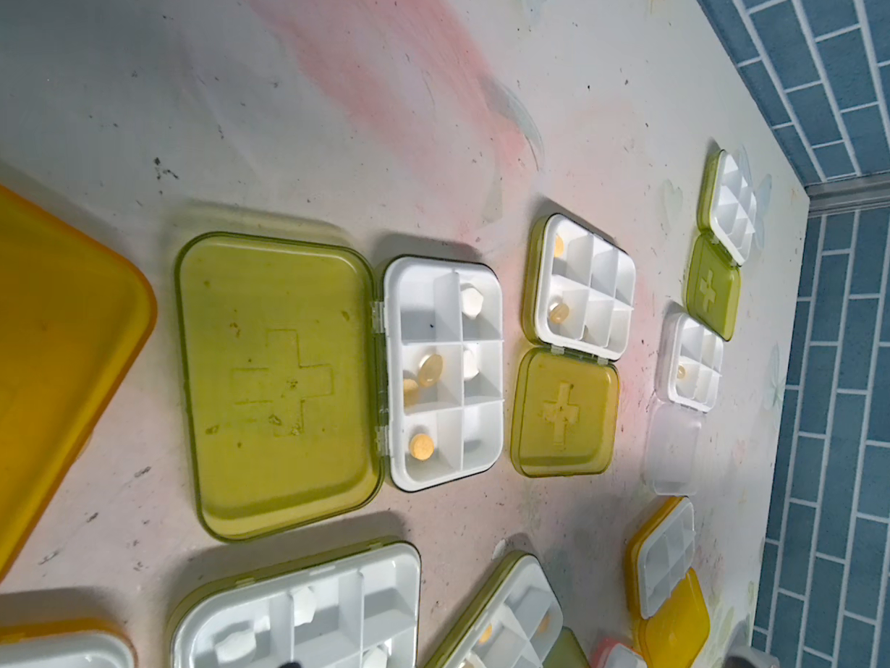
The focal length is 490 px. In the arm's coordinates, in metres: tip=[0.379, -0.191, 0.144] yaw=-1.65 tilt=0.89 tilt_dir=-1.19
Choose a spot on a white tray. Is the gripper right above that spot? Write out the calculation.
White tray: at (337, 611)
Where the gripper would land: (259, 509)
Gap right in the picture ≈ 0.025 m
Gap up in the picture ≈ -0.046 m
Picture right, in the arm's axes = (cos(yaw), sin(yaw)) = (cos(-1.65), sin(-1.65)) = (-0.079, -0.997)
Picture up, in the arm's axes = (-sin(yaw), cos(yaw)) = (0.997, -0.079)
Move = gap right × picture right + gap up × picture up = 0.025 × (-0.079, -0.997) + (-0.046) × (0.997, -0.079) = (-0.048, -0.021) m
New position = tip + move = (0.379, -0.191) + (-0.048, -0.021) = (0.331, -0.212) m
Distance to move = √((-0.048)² + (-0.021)²) = 0.052 m
Lined up (within 0.02 m)? 0.052 ≥ 0.02, so no
